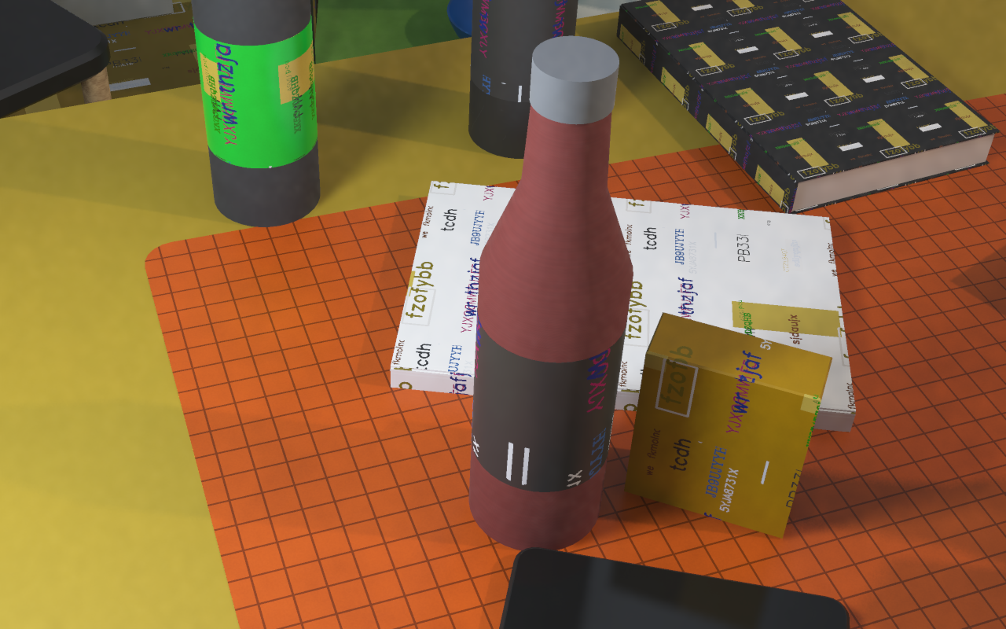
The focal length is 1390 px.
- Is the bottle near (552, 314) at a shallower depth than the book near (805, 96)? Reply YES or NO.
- YES
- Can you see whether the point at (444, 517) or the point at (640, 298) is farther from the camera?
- The point at (640, 298)
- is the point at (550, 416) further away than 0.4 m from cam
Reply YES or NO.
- YES
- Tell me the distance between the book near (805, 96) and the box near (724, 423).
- About 0.332 m
